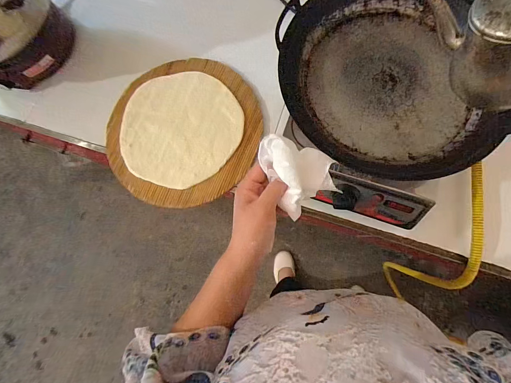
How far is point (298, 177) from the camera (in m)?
0.310
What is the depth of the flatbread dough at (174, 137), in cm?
65.5
